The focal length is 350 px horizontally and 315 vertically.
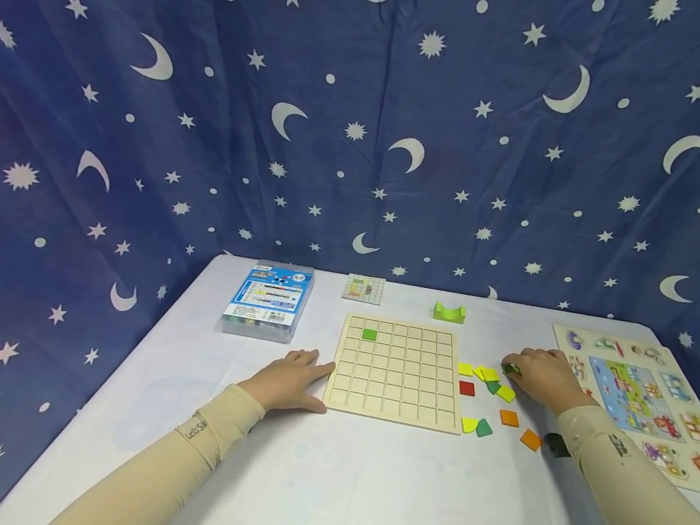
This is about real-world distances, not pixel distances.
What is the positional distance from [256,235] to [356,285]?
258 mm

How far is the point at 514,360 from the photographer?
1.939ft

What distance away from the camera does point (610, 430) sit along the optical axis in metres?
0.424

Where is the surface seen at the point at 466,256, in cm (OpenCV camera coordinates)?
(25.1, -1.3, 75.0)

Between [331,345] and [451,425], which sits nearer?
[451,425]

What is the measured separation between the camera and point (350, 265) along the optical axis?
811mm

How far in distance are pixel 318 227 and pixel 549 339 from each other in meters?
0.536

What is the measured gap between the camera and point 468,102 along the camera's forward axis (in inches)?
20.73

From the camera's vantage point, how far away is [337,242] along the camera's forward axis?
76.0cm

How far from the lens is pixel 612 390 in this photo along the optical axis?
24.67 inches

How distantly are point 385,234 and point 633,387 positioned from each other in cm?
55.3

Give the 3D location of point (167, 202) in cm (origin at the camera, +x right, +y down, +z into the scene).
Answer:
(-36.0, -13.2, 68.6)

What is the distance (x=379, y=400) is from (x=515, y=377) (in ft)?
0.807

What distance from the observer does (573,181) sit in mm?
608

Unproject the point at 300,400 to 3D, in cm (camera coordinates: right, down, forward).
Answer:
(-7.0, 21.8, 49.6)

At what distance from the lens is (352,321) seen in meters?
0.703

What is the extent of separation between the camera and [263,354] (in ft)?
2.042

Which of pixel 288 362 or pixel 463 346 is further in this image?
pixel 463 346

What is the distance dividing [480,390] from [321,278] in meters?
0.409

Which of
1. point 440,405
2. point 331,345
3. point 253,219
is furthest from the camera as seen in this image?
point 253,219

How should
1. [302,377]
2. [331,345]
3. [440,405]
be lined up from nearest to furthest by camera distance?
[302,377] → [440,405] → [331,345]

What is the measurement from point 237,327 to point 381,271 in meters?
0.341

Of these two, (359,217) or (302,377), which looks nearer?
(302,377)
